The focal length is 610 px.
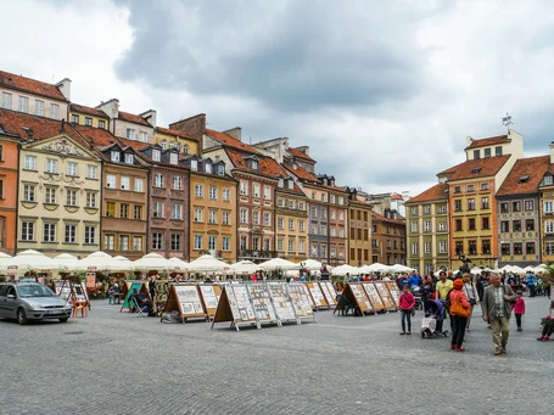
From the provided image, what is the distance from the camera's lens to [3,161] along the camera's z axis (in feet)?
152

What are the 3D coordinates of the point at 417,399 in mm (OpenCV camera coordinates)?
(2010, 2761, 8807)

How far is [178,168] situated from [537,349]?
4585 centimetres

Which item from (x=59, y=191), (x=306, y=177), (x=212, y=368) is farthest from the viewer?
(x=306, y=177)

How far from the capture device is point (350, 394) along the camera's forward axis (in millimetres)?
9157

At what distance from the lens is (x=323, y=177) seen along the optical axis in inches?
3094

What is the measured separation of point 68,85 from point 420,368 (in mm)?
54184

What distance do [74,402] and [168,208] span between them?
48.0 m

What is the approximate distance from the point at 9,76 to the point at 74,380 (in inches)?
2052

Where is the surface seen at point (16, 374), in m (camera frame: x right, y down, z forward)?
(-4.62, 2.96, 10.92)

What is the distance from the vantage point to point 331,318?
23.5 meters

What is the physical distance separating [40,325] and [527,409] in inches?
670

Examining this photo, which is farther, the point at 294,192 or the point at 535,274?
the point at 294,192

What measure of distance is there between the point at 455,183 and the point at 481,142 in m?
7.28

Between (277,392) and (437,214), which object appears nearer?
(277,392)

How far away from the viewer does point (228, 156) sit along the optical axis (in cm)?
6329

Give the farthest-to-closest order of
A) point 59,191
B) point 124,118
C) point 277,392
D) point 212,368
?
point 124,118 > point 59,191 > point 212,368 > point 277,392

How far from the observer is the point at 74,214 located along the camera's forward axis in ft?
163

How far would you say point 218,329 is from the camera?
19154 mm

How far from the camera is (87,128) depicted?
55.7 meters

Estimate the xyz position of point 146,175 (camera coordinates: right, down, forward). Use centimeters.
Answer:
(-1160, -282, 5480)

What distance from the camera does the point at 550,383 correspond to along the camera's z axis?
9954 mm

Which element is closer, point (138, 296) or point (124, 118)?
point (138, 296)
